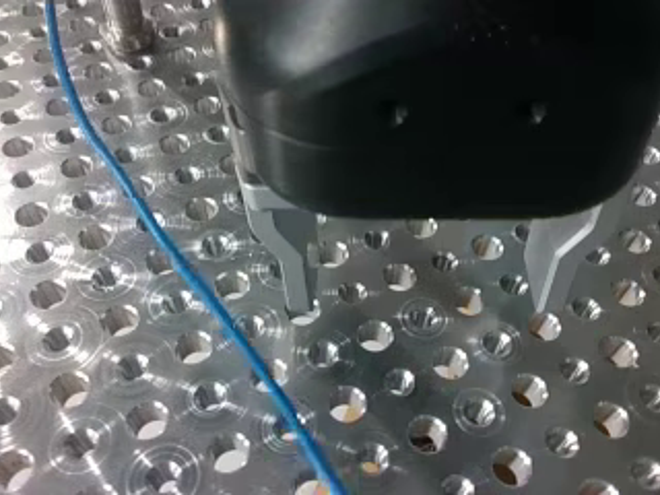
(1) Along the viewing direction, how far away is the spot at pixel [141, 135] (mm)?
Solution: Roughly 202 mm from the viewpoint.
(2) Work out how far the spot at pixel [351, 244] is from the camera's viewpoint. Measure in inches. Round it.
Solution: Looks like 7 in.
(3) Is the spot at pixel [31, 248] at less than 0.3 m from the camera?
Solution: Yep
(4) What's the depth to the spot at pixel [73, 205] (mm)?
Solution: Close to 184 mm.
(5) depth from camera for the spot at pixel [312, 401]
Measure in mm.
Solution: It's roughly 148 mm from the lens.
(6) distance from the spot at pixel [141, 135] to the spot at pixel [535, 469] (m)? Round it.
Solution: Close to 0.15 m.
